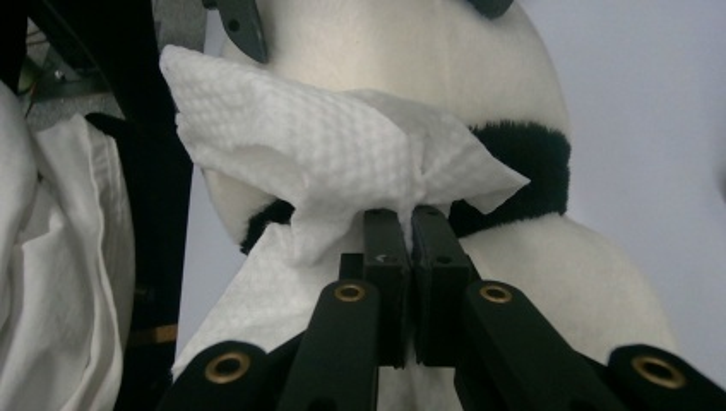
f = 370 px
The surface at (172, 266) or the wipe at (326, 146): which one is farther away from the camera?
surface at (172, 266)
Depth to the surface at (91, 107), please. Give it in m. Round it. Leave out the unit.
1.14
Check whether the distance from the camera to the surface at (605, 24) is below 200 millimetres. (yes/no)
No
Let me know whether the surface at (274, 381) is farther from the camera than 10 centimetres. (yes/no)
No
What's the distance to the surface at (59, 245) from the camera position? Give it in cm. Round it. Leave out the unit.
24
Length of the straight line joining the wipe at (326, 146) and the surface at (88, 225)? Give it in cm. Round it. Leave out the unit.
26
